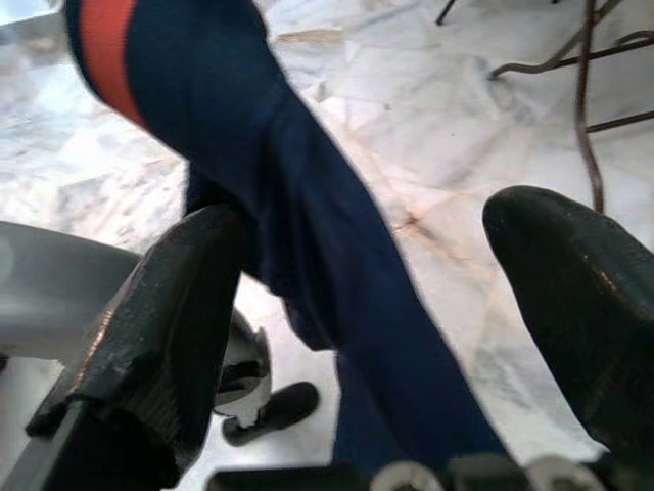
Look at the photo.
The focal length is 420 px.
Camera-to-point (578, 330) range? Answer in cm. No need to be exact. Tell me briefly. Answer: Roughly 7 centimetres.
Depth estimate for point (40, 429), please. Answer in cm. No need to be exact. Tell me briefly. Answer: About 6 centimetres.
Please tell me the depth of point (129, 191) as seen from the camera. Answer in cm. No need to be exact. Tell me briefly. Answer: Estimated at 110 centimetres.
